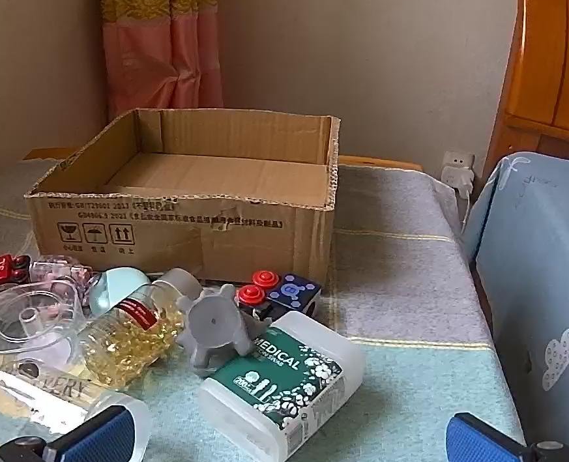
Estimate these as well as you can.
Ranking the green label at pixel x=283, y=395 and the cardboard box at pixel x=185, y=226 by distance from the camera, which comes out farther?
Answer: Comparing the cardboard box at pixel x=185, y=226 and the green label at pixel x=283, y=395, the more distant object is the cardboard box.
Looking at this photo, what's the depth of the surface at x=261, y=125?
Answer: The distance between the lens and the surface at x=261, y=125 is 0.574 m.
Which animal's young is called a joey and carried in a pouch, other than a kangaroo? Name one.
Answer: A wallaby
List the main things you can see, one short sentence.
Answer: There's an open box, a bottle of yellow capsules, a grey knob-shaped part, a clear tub with a green label, some other small plastic items, a curtain and a wall outlet.
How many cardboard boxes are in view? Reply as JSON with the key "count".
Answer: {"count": 1}
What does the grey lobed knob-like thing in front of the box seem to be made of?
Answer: It looks like it's made of plastic.
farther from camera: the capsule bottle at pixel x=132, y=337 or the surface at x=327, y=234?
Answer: Between the capsule bottle at pixel x=132, y=337 and the surface at x=327, y=234, the one lying at greater depth is the surface at x=327, y=234.
